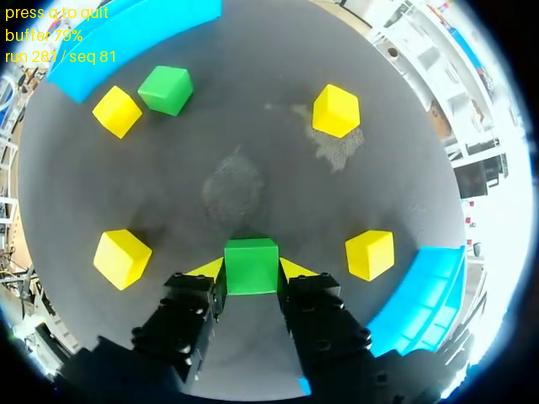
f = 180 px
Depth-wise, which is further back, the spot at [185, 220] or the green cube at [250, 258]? the spot at [185, 220]
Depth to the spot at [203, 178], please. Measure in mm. 120 millimeters
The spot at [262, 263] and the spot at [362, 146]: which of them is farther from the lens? the spot at [362, 146]
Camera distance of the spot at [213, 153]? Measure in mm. 122 millimeters
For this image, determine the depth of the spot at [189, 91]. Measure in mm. 121 millimeters
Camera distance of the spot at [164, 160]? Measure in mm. 118 millimeters
